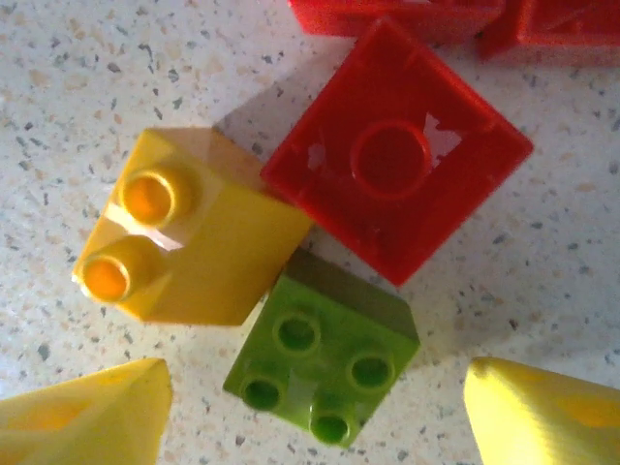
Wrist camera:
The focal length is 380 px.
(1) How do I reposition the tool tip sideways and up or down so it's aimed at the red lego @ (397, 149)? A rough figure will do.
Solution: Right: 1 in, up: 2 in.
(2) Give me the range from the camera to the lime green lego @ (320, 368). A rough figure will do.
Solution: Roughly 3 in.
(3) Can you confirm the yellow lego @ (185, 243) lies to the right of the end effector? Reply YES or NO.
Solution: NO.
